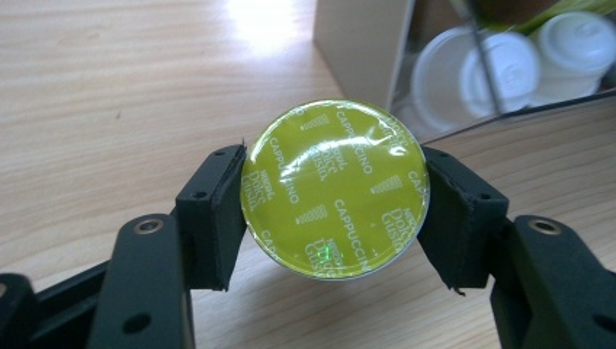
Is the capsule located at (x=334, y=189)'s width bigger than 10 cm?
Nope
